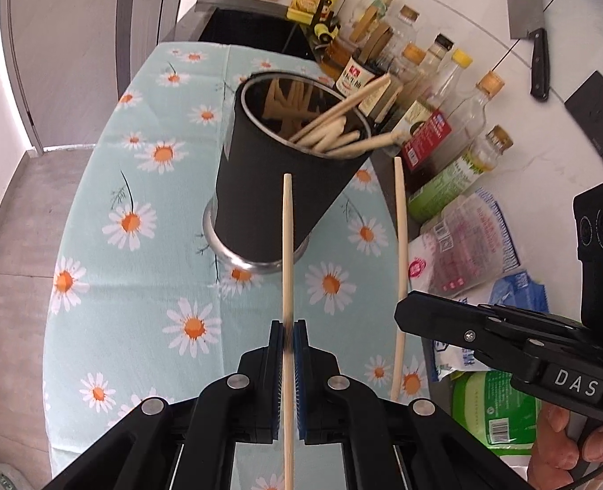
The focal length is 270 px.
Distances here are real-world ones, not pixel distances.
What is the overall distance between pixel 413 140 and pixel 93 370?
53.5cm

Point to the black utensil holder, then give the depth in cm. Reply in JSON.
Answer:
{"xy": [257, 178], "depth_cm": 17.9}

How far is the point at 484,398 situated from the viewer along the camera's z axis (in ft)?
0.828

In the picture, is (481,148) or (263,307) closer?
(263,307)

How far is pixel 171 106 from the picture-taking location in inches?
13.82

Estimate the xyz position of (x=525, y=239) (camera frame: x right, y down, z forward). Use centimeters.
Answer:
(30.3, -1.2, 27.8)

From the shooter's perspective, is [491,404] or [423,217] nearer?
[491,404]

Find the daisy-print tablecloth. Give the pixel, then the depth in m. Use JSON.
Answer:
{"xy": [147, 319], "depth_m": 0.220}

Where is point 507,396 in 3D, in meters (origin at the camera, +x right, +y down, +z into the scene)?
(0.251, 0.175, 0.222)

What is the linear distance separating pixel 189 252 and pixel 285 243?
0.174 meters

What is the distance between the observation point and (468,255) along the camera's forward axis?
27.4cm

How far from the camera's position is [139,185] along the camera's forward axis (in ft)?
0.909

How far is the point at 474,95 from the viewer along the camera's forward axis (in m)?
0.298

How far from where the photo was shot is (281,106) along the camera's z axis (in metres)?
0.212

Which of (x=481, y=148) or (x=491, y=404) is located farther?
(x=481, y=148)

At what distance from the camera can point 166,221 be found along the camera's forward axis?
0.271m

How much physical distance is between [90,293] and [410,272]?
0.379 metres

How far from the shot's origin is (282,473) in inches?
7.62

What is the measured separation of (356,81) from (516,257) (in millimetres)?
434
